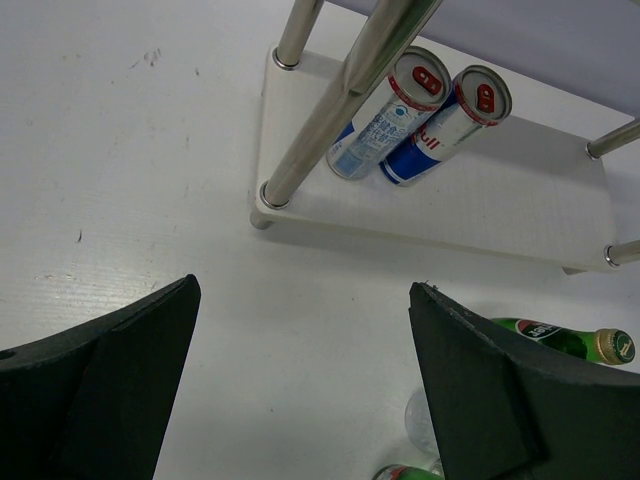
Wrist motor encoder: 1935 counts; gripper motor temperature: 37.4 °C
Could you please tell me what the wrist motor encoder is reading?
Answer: The wrist motor encoder is reading 1935 counts.
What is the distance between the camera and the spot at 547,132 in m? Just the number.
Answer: 0.537
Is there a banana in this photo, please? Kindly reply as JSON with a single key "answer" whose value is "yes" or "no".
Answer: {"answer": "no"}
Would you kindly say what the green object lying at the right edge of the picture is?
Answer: A green glass bottle
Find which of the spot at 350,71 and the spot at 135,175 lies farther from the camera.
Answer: spot at 135,175
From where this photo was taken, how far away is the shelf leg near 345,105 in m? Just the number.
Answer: 0.222
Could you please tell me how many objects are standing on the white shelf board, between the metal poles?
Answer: Two
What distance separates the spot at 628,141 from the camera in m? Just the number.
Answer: 0.522
